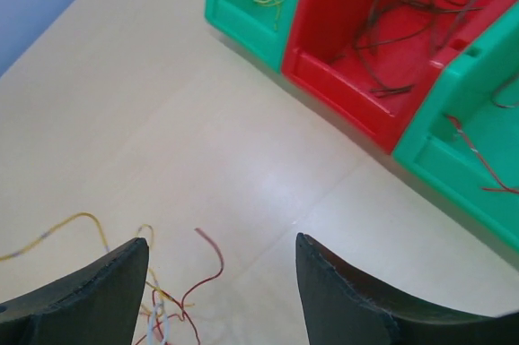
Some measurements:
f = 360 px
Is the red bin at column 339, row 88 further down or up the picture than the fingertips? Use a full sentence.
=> The red bin at column 339, row 88 is further up in the picture.
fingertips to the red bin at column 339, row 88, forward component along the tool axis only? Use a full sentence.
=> The forward distance from the fingertips along the gripper's pointing direction to the red bin at column 339, row 88 is 150 mm.
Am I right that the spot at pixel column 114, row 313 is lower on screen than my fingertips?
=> Yes.
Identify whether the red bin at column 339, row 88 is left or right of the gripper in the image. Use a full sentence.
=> Compared with the jaws, the red bin at column 339, row 88 is off to the right.
